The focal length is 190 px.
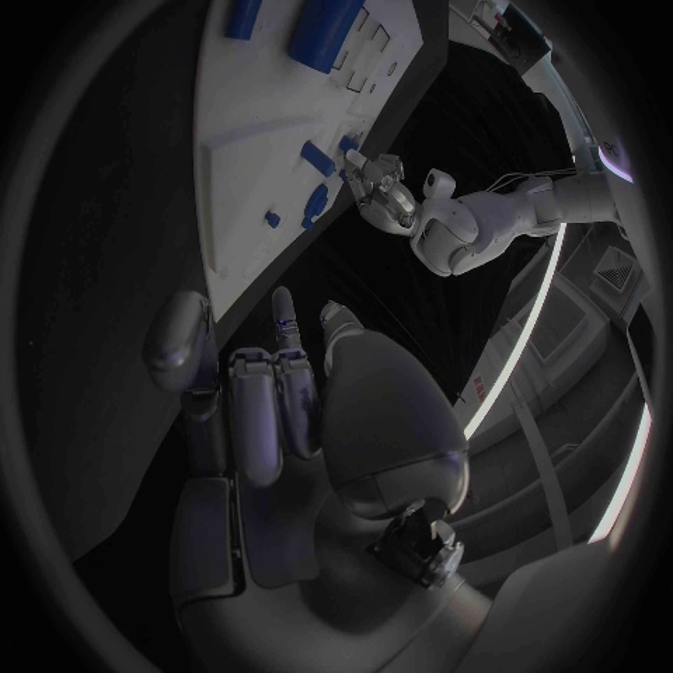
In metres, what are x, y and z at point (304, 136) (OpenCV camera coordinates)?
(-0.025, -0.153, 0.141)

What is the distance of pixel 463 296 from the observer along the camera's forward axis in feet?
3.000

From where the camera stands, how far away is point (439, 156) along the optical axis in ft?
2.164

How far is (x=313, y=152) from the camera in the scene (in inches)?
6.04

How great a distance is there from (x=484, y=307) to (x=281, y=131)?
1.295 m

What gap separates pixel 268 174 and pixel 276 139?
0.028 metres

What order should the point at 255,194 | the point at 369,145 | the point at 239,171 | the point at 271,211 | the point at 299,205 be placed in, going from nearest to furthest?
the point at 239,171 < the point at 255,194 < the point at 271,211 < the point at 299,205 < the point at 369,145

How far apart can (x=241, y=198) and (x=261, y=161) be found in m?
0.028

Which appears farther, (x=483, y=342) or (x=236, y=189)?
(x=483, y=342)

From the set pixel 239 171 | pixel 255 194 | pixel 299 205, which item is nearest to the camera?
pixel 239 171

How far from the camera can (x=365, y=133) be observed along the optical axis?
28.6 cm

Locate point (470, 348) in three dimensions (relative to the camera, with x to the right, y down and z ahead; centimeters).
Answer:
(92.7, 6.4, 106.3)

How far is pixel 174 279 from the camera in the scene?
12.9cm

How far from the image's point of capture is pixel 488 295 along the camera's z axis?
910 mm

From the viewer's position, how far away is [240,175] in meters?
0.110

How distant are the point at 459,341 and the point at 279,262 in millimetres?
1129

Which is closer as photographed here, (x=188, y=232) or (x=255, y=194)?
(x=188, y=232)

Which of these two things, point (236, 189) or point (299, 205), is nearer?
point (236, 189)

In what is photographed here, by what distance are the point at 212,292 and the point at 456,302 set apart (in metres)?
1.125

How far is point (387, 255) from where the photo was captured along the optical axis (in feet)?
2.814

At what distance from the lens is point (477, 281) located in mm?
870

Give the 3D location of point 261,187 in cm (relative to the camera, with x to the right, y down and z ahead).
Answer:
(-6.2, -10.6, 14.2)

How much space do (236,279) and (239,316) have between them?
4.76 inches
